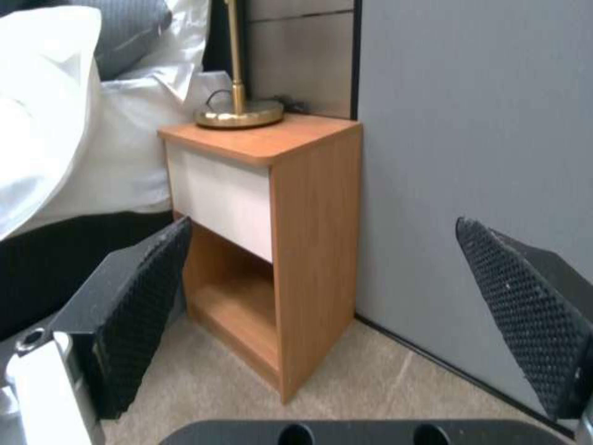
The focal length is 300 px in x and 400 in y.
(1) how much further back is the spot at pixel (446, 204) compared to the spot at pixel (60, 73)
Use cm.
Solution: about 10.2cm
(2) The spot at pixel (198, 261) and the spot at pixel (482, 334): which is further from the camera?
Solution: the spot at pixel (198, 261)
(3) Compute the depth of the spot at pixel (157, 74) in camera coordinates. Use cm.
Solution: about 72.9cm
(4) Find the distance between the spot at pixel (346, 149) and the camera. Use cm.
Solution: about 68.0cm
(5) Does the gap between the lens and the spot at pixel (347, 146) exceed 30cm?
Solution: yes
